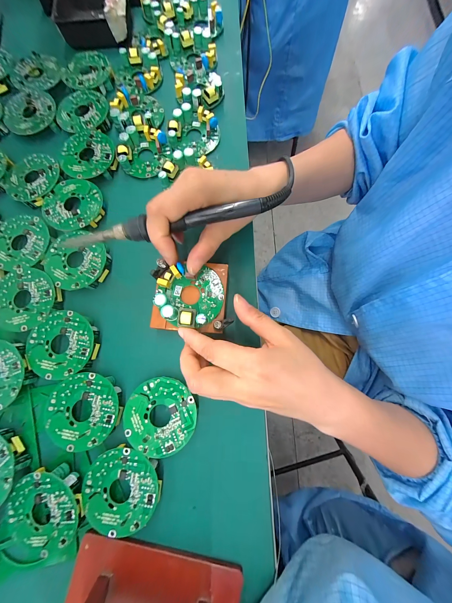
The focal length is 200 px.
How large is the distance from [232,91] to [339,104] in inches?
54.88

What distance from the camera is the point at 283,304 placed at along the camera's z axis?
38.7 centimetres

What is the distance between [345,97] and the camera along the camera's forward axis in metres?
1.167

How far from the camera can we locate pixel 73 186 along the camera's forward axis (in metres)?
0.234

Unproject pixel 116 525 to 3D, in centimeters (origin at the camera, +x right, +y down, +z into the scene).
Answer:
(-9.2, 18.7, 17.0)

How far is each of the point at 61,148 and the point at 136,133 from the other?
9.0 cm

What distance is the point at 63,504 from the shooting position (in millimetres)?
169

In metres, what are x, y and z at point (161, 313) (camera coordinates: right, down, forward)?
(-0.058, 0.011, 0.184)

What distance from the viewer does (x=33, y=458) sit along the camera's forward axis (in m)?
0.188

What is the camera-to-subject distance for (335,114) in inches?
46.51

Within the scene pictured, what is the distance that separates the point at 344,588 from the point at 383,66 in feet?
6.494

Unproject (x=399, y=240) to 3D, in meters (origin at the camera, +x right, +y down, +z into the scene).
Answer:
(0.171, -0.060, 0.202)

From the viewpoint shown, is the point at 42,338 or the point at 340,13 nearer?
the point at 42,338

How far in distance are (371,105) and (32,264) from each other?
1.326 ft

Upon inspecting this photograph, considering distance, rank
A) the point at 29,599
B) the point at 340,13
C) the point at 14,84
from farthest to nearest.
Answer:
the point at 340,13, the point at 14,84, the point at 29,599

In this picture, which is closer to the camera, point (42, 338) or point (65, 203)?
point (42, 338)

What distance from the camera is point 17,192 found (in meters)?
0.231

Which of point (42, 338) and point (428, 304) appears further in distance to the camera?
point (42, 338)

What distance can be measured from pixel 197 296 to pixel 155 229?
0.245ft

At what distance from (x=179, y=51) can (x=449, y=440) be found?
21.71 inches

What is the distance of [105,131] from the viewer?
26.7 cm

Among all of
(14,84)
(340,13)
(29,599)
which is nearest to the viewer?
(29,599)

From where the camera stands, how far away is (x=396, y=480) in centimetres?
20.6
